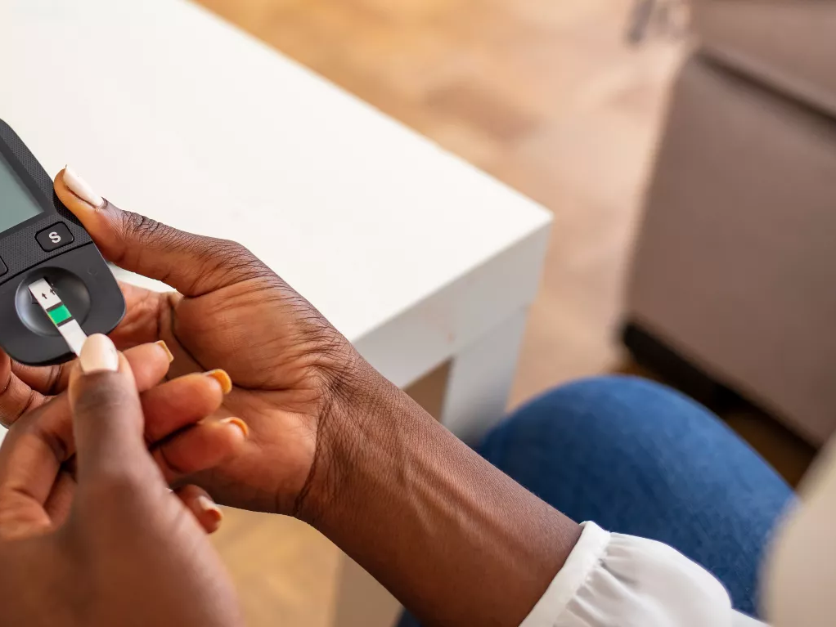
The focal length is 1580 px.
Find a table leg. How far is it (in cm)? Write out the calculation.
Location: (467, 423)
Opposite edges: (346, 626), (516, 311)
Apparent size = √((516 − 346)² + (626 − 311)²) = 358 px
Physical size ≈ 16.8 cm
Depth = focal length × physical size / apparent size = 1580 × 16.8 / 358 = 74.1 cm
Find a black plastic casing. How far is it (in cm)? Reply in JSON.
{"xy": [11, 247], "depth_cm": 57.6}
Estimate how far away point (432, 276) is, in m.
0.638
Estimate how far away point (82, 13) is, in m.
0.762
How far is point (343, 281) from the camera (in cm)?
63.3
